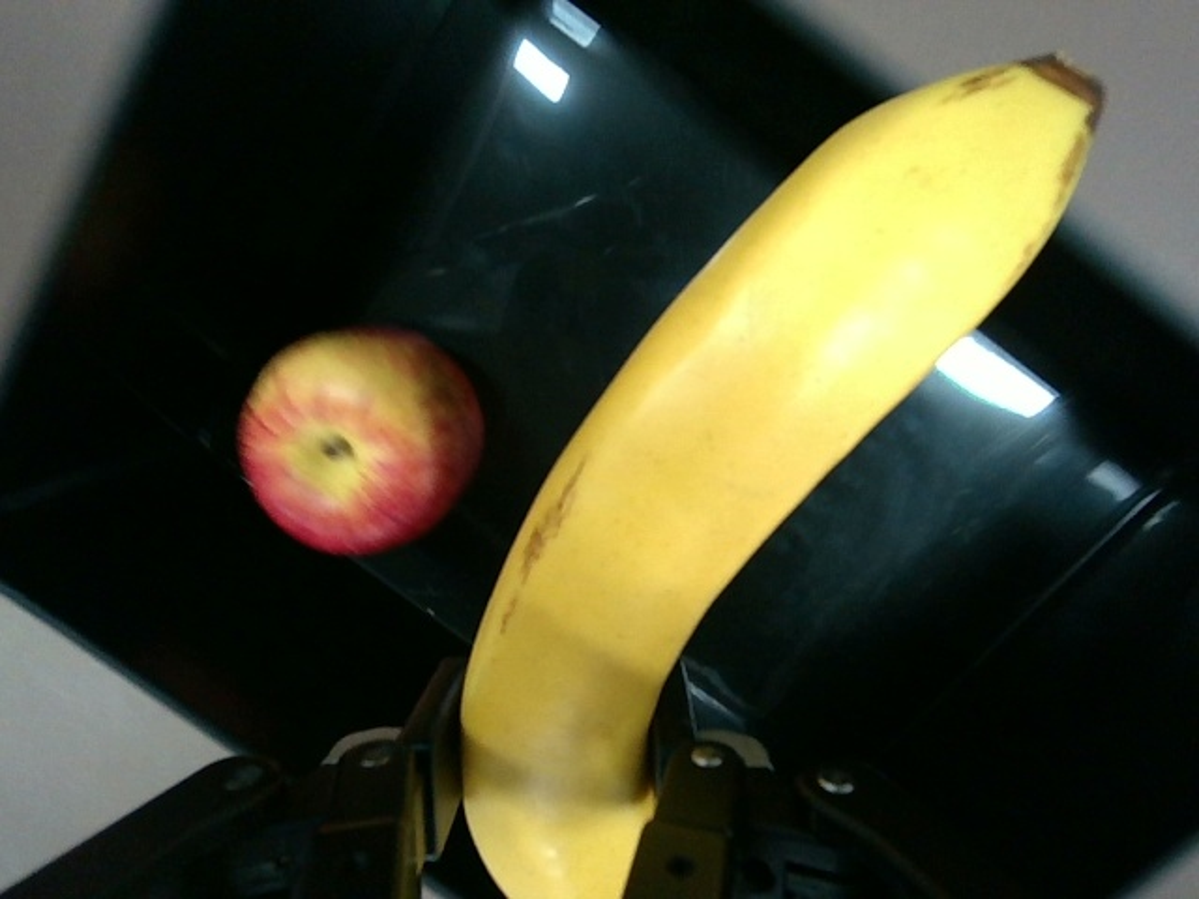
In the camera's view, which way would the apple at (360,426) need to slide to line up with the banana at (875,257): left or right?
Right.

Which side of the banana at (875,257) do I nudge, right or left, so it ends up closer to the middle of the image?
Right.

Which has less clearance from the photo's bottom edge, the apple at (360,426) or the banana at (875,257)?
The apple.

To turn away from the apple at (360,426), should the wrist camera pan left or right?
Right.

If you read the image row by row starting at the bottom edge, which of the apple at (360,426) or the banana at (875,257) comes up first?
The apple.

